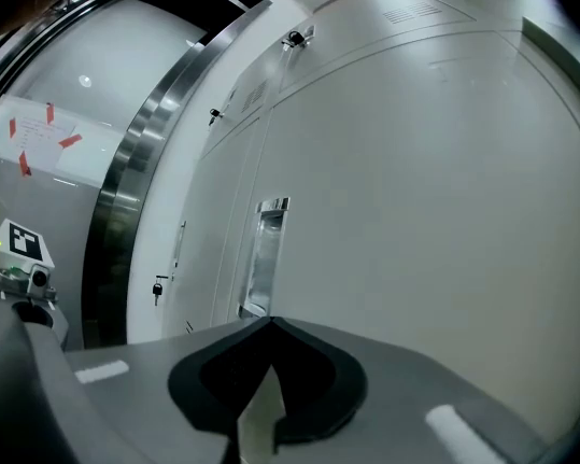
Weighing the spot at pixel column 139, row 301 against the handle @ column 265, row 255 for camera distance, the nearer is the handle @ column 265, row 255.
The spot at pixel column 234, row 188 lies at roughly 7.9 inches from the camera.
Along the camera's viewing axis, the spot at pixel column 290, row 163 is 5.5 inches out.
